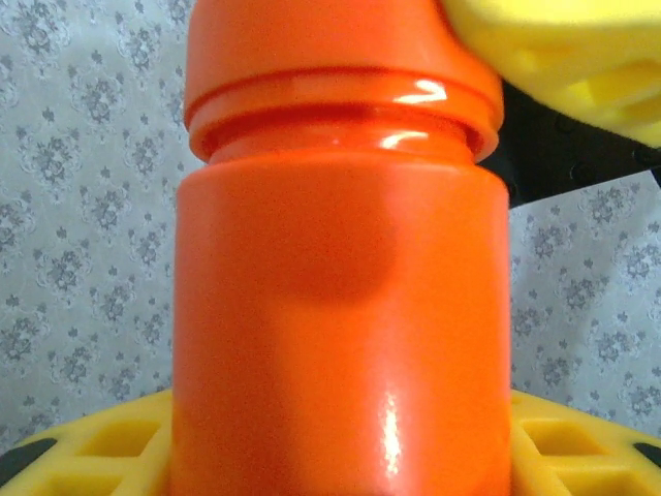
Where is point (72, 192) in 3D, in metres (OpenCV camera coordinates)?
(-0.305, -0.065, 0.466)

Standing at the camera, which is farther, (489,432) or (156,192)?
(156,192)

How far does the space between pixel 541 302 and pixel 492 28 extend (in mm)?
634

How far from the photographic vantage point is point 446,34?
48 millimetres

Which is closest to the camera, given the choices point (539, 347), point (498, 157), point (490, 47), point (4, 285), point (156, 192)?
point (490, 47)

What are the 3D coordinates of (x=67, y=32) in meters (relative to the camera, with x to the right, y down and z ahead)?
(-0.284, -0.229, 0.425)

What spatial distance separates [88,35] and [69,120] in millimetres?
96

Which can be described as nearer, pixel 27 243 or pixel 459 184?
pixel 459 184

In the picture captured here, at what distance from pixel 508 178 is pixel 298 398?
0.113 meters

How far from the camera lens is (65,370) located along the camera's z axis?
504 millimetres

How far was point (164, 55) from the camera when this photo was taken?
1.738 feet

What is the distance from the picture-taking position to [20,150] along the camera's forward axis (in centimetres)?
41.0

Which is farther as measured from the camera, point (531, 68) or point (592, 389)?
point (592, 389)

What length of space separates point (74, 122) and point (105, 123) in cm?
3.7

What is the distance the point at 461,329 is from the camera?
0.051 m

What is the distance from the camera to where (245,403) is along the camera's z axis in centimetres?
4.9

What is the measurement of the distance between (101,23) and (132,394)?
0.501 metres

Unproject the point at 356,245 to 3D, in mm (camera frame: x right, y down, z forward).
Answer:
(2, 0, 47)

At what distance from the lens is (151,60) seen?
515 mm

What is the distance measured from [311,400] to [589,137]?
108 millimetres

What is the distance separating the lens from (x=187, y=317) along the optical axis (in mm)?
54

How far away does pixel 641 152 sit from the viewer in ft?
0.343

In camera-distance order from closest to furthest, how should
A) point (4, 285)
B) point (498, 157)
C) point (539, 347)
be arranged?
point (498, 157) → point (4, 285) → point (539, 347)
